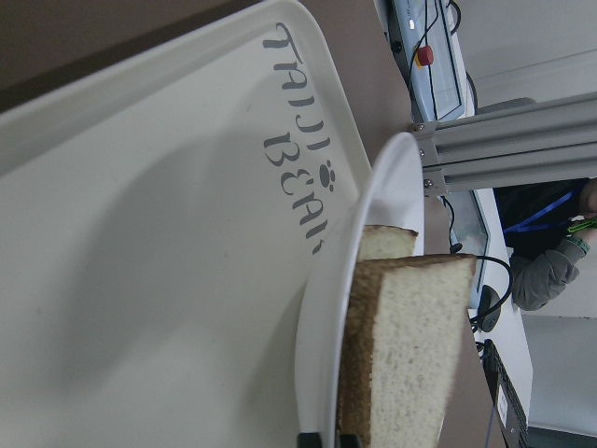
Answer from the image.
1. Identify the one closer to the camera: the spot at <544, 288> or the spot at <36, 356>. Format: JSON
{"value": "spot at <36, 356>"}
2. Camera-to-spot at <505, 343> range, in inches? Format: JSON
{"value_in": 45.0}
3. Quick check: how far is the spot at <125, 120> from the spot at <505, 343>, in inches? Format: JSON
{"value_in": 47.3}
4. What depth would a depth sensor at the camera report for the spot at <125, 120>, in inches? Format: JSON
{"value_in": 6.6}
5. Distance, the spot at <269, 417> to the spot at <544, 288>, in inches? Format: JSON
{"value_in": 50.1}
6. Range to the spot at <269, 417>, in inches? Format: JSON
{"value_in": 8.8}
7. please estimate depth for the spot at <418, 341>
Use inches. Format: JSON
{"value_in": 7.4}
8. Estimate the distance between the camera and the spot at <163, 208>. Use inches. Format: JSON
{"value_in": 7.1}
